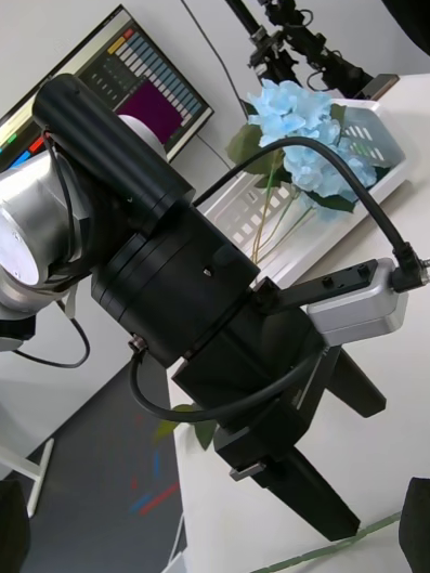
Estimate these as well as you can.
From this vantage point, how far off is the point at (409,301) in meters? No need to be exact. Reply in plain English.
About 0.5 m.
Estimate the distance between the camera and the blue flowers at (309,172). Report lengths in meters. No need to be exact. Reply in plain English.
About 0.6 m.
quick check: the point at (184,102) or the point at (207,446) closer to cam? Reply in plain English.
The point at (207,446) is closest.
